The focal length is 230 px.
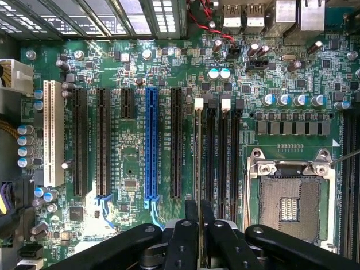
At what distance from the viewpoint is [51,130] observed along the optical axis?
18.0 cm

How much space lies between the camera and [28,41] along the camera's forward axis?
0.194 metres

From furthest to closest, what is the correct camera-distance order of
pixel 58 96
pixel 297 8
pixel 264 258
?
pixel 58 96 → pixel 297 8 → pixel 264 258

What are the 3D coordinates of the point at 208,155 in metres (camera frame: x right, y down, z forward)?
(0.023, 0.018, 0.189)

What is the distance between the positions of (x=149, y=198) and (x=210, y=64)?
122 mm

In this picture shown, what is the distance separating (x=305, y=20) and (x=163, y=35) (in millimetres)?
105

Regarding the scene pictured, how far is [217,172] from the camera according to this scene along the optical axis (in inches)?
7.44

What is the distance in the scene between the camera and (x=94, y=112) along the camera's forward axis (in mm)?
194

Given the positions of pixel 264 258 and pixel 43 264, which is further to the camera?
pixel 43 264

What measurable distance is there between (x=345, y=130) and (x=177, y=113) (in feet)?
0.459

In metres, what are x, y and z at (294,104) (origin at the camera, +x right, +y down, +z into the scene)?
(0.096, -0.025, 0.187)

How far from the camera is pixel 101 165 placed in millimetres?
186

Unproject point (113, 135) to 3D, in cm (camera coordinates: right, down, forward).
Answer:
(-5.7, 0.0, 19.4)

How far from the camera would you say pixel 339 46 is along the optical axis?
186 millimetres

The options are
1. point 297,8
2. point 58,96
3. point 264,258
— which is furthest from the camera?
point 58,96

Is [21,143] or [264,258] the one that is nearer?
[264,258]

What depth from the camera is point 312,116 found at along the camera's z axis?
18.7 cm

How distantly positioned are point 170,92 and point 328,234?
180 mm

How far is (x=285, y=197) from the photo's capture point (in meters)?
0.188

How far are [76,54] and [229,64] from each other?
0.130m

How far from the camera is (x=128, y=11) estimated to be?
150 mm

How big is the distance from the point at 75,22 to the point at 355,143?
0.241 metres
